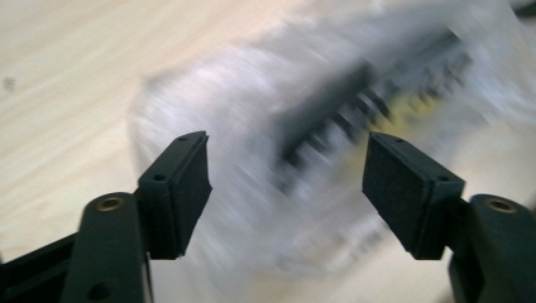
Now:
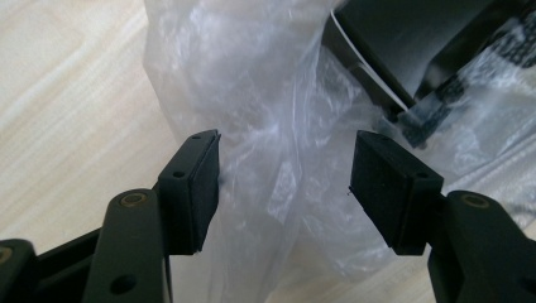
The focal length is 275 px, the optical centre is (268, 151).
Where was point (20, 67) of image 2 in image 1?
[116, 180]
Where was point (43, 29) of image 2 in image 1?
[133, 160]
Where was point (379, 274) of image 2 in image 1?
out of view
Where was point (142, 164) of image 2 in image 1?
hidden
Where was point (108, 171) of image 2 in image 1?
hidden
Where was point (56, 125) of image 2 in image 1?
hidden
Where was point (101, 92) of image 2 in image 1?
hidden
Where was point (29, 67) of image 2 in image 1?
[121, 180]
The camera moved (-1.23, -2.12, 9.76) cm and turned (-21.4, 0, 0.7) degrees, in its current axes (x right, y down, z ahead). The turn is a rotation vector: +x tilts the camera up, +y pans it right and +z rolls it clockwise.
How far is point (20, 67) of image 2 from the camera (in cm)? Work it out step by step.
Same point in image 1: (116, 180)
Lens distortion: small
Without the rotation = (116, 180) rotated by (21.4, 0, -0.7) degrees = (111, 77)
Parallax in x = 111 - 20 = 91 px
Pixels from centre = 111 - 268 = -157 px
Depth = (focal length * move right - pixels from centre * move ahead) / parallax = (275 * (-1.23) - (-157) * 9.76) / 91 = (-338.25 - (-1532.32)) / 91 = 1194.07 / 91 = 13.1 cm
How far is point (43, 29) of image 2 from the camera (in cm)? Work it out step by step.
Same point in image 1: (133, 160)
Lens distortion: small
Without the rotation = (133, 160) rotated by (21.4, 0, -0.7) degrees = (124, 55)
Parallax in x = 124 - 43 = 81 px
Pixels from centre = 124 - 268 = -144 px
Depth = (focal length * move right - pixels from centre * move ahead) / parallax = (275 * (-1.23) - (-144) * 9.76) / 81 = (-338.25 - (-1405.44)) / 81 = 1067.19 / 81 = 13.2 cm
